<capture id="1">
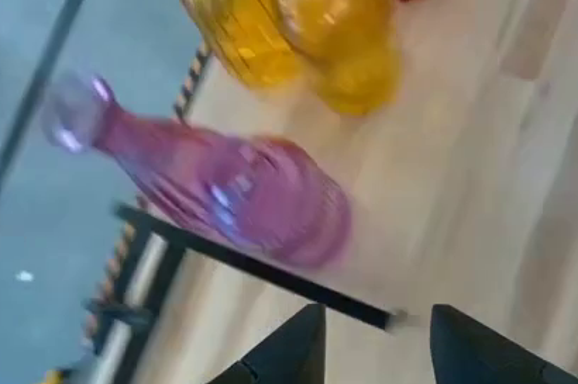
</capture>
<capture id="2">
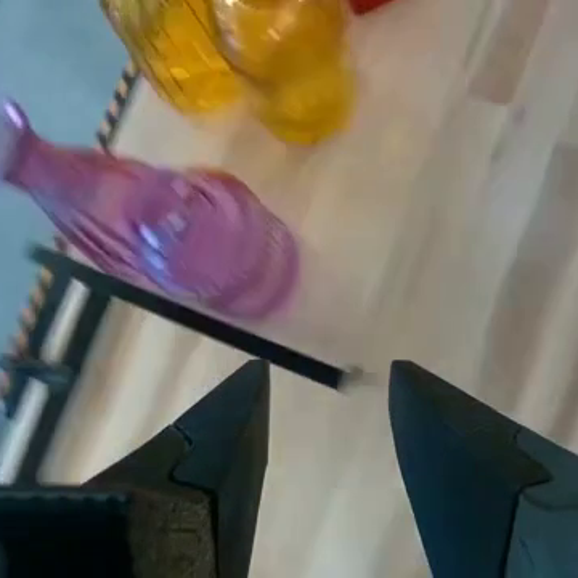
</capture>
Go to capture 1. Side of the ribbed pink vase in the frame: left.
